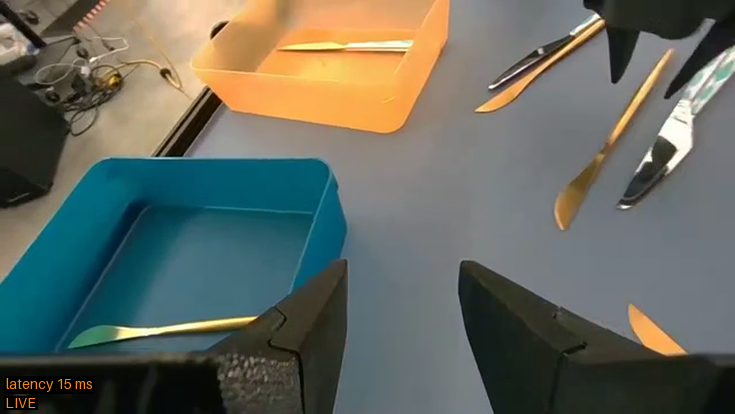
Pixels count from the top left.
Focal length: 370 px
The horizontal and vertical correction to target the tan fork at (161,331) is 18.3 cm left and 14.2 cm down.
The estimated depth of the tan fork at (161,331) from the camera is 30.3 cm.
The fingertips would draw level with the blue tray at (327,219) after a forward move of 15.5 cm.
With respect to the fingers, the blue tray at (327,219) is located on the left.
